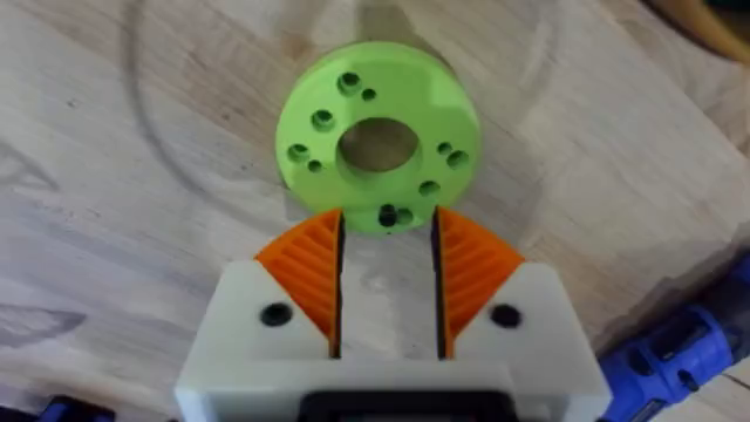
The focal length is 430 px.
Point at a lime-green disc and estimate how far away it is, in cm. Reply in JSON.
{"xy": [379, 80], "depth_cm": 16.6}
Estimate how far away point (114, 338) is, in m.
0.282
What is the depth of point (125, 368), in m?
0.303
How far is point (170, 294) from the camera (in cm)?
26.0
